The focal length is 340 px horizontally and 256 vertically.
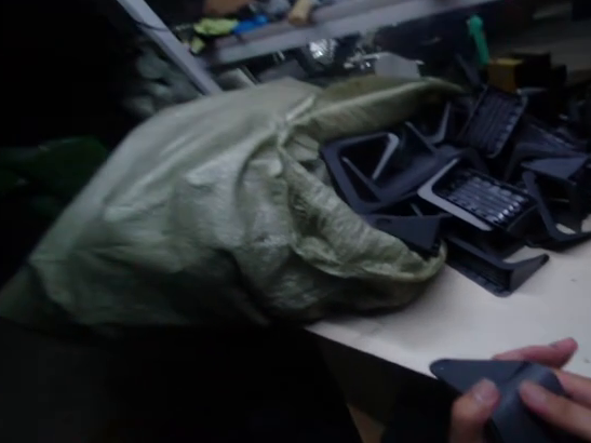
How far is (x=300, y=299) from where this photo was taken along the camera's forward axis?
0.504 m

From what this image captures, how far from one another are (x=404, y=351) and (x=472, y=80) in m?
0.975

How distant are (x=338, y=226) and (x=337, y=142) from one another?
16.3 centimetres

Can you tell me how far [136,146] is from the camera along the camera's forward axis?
0.615 m

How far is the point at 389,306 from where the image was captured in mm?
474

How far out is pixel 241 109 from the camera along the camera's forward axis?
675mm

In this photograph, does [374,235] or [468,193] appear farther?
[468,193]

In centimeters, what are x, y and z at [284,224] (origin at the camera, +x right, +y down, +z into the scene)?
(-1.1, 0.5, 48.0)

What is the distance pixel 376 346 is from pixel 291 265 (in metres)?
0.182

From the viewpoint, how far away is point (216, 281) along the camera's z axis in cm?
50.6

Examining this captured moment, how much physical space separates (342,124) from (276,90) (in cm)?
31.5

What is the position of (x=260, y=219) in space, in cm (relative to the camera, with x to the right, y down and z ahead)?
(-4.1, -0.5, 48.0)

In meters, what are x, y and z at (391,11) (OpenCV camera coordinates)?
(0.123, -0.385, 0.428)

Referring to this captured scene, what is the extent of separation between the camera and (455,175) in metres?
0.493

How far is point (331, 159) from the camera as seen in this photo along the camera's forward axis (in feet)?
1.556

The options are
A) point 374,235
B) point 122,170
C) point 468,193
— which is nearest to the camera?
point 374,235

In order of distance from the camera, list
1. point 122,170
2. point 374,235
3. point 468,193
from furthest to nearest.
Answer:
point 122,170 → point 468,193 → point 374,235

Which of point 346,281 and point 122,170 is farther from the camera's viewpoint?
point 122,170

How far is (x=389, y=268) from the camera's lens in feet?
1.410

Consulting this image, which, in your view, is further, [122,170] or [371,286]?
[122,170]

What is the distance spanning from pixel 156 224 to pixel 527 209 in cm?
47.2

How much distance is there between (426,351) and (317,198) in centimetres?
28.5

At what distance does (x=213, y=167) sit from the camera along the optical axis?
1.562 feet
